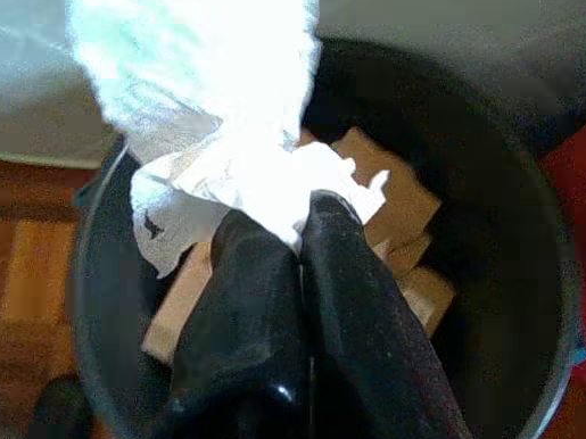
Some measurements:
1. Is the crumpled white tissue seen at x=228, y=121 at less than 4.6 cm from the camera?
no
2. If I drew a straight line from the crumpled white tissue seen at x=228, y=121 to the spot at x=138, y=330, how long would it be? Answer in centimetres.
25.6 cm
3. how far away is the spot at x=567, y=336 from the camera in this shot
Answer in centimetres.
26.0 cm
